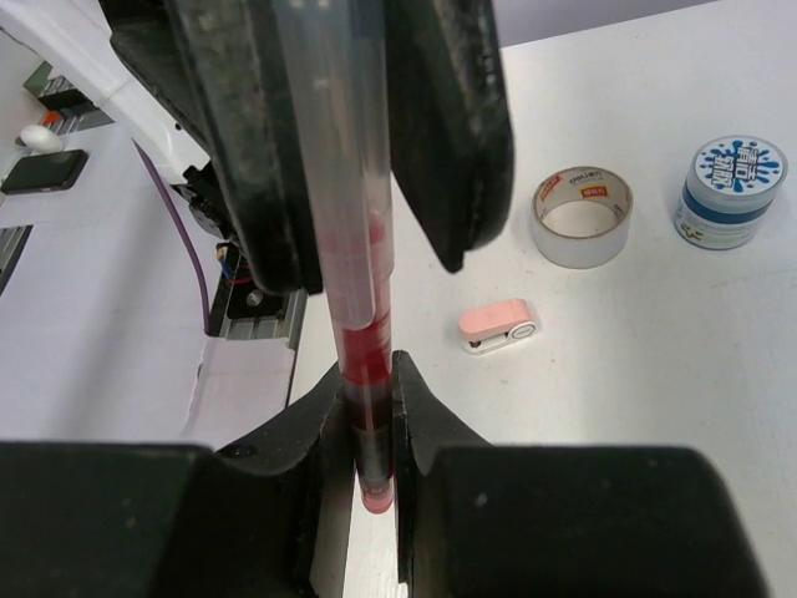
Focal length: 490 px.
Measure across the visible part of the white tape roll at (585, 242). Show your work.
Physical size ≈ 9.5 cm
Opposite edges: (582, 167), (582, 268)
Size in pixels = 268 − 167 = 101 px
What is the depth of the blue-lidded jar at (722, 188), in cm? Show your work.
Physical size ≈ 6.2 cm
Opposite edges: (689, 172), (765, 210)
Size in pixels = √((765 − 689)² + (210 − 172)²) = 85 px
Depth = focal length × physical size / size in pixels = 490 × 6.2 / 85 = 35.7 cm
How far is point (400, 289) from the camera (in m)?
0.494
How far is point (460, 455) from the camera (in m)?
0.035
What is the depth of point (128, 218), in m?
0.691
